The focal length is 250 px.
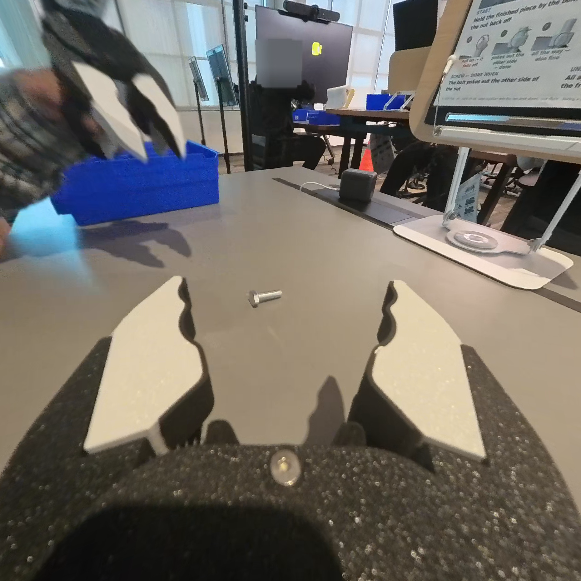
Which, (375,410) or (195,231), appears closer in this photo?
(375,410)

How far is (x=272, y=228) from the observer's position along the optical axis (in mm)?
464

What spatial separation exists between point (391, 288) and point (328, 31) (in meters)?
5.299

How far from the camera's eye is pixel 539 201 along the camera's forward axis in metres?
0.926

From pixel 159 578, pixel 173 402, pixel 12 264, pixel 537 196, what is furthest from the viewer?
pixel 537 196

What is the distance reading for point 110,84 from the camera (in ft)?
0.765

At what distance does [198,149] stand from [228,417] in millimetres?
611

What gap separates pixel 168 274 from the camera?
0.337m

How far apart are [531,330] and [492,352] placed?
0.068 meters

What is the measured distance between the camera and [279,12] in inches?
132.31

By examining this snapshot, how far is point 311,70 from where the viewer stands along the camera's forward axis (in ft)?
12.793

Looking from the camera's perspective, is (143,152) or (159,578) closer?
(159,578)

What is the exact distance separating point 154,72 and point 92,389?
344 mm

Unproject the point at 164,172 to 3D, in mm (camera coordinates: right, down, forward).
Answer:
(-235, -220, 470)

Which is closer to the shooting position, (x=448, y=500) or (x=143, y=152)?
(x=448, y=500)

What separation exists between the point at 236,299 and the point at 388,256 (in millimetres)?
242

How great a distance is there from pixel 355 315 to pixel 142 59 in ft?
1.168

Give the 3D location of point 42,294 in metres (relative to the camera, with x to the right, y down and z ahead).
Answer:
(-0.295, 0.006, 0.295)

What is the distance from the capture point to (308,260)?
1.237 feet

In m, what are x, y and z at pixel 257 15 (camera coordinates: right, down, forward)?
(-0.423, -3.501, 3.247)

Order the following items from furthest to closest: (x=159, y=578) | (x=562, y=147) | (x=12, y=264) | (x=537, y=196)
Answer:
(x=537, y=196) > (x=12, y=264) > (x=562, y=147) > (x=159, y=578)

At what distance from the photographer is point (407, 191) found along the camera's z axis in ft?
10.146

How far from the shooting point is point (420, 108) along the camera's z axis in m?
0.405
